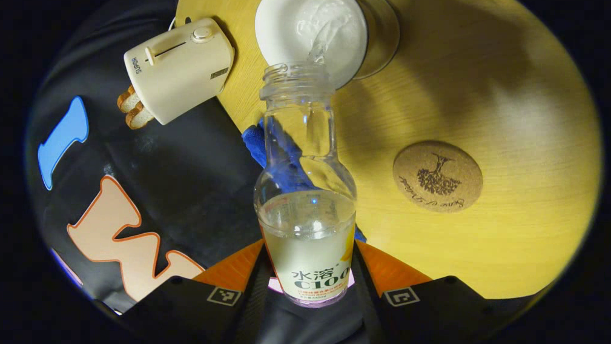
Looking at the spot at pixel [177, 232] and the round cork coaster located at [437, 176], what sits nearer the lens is the round cork coaster located at [437, 176].
